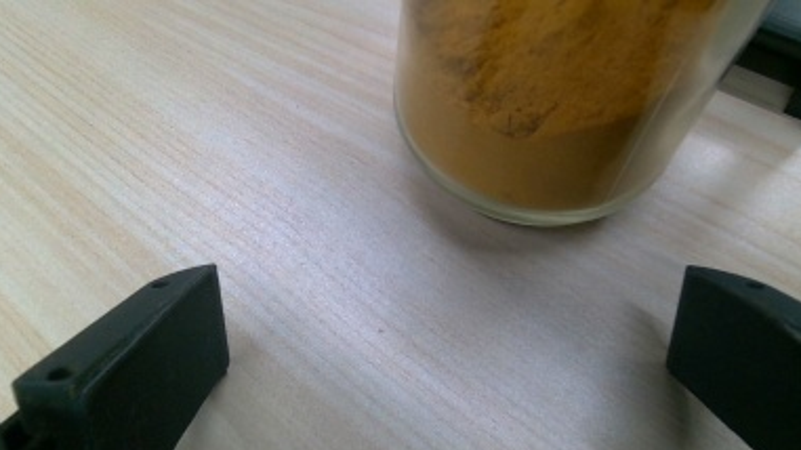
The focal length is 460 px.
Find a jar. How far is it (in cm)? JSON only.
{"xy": [556, 89], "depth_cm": 9.9}
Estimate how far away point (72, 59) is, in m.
0.172
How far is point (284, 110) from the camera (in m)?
0.161
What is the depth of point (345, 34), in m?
0.180
